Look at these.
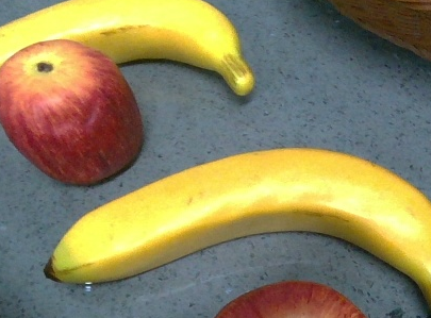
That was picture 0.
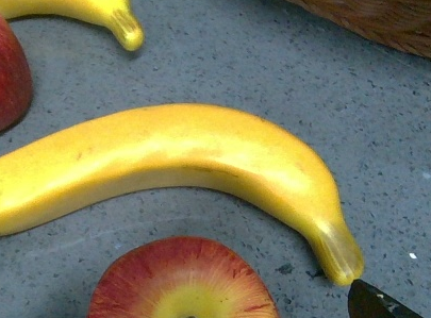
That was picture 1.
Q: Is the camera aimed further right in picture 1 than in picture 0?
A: yes
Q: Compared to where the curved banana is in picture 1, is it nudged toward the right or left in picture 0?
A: right
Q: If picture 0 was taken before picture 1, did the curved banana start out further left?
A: no
